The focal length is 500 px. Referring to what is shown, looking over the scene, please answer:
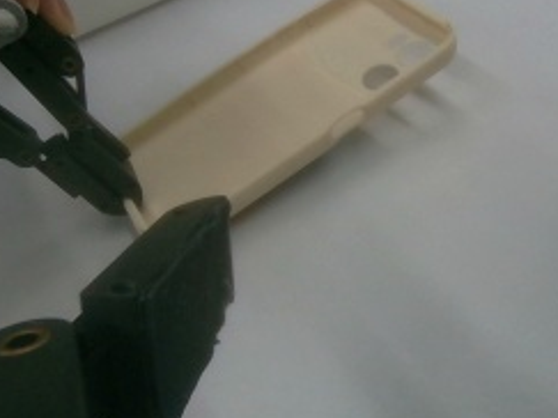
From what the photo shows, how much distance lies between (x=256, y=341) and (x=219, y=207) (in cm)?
11.2

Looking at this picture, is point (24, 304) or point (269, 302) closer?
point (269, 302)

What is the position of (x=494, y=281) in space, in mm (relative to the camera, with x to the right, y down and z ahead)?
(83, 28, 184)

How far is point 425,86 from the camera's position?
256 mm

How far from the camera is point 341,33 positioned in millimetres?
262

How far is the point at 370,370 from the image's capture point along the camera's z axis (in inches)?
6.93

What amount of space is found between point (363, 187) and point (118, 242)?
0.114m

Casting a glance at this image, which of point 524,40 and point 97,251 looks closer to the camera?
point 97,251

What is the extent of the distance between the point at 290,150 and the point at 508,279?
108 mm

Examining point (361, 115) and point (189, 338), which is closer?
point (189, 338)

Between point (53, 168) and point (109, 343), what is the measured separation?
17.1cm

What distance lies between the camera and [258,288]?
0.208 meters

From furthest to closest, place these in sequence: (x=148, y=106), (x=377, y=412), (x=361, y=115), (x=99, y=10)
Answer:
(x=99, y=10) → (x=148, y=106) → (x=361, y=115) → (x=377, y=412)

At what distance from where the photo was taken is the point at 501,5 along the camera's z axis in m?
0.285

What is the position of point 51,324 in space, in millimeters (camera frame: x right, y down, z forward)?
(-29, 15, 72)

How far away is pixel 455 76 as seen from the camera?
25.6cm

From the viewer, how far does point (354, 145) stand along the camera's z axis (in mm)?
241

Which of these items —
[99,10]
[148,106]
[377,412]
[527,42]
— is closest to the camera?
[377,412]

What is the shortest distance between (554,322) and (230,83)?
191mm

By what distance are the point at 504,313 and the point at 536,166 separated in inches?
2.96

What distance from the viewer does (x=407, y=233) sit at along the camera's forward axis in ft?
0.675

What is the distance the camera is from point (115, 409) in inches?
2.89

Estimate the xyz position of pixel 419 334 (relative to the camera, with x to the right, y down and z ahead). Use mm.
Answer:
(52, 46, 180)
